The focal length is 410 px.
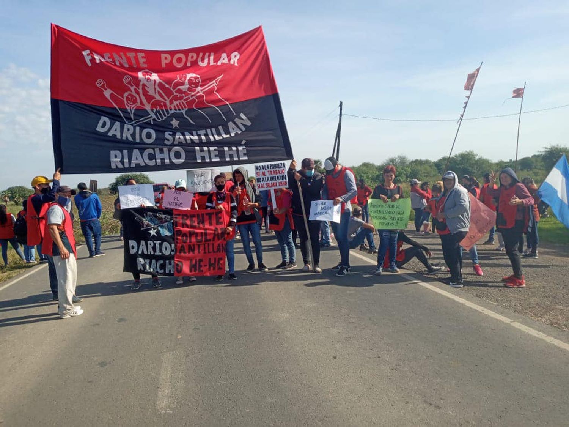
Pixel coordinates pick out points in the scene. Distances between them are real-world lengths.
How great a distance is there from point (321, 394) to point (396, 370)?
31.9 inches

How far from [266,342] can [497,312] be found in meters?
2.99

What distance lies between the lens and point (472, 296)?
597cm

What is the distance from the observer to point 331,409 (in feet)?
10.2

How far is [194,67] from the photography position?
21.6 ft

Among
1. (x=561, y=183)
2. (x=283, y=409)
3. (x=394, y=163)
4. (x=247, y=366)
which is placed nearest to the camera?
(x=283, y=409)

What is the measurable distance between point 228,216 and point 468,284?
13.8 feet

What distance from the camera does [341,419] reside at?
2.99 m

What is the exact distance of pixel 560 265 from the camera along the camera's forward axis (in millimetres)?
8172

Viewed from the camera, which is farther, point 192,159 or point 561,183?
point 561,183

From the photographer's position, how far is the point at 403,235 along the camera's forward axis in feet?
26.3

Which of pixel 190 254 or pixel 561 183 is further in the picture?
pixel 561 183

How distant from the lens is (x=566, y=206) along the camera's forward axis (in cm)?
898

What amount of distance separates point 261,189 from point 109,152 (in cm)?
294

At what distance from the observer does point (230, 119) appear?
6.71m

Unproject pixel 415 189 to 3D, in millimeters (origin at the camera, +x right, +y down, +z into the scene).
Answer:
(4427, -822, 13891)

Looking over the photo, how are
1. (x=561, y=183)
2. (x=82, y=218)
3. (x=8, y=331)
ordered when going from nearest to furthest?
1. (x=8, y=331)
2. (x=561, y=183)
3. (x=82, y=218)

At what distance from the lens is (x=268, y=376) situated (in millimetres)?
3680

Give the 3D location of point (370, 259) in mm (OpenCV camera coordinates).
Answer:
(1882, 1002, 9023)

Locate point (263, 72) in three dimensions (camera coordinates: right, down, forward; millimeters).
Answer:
(-355, -2421, 7035)

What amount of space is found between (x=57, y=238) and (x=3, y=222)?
23.8ft

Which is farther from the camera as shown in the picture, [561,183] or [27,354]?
[561,183]

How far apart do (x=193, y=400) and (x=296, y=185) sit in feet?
16.5
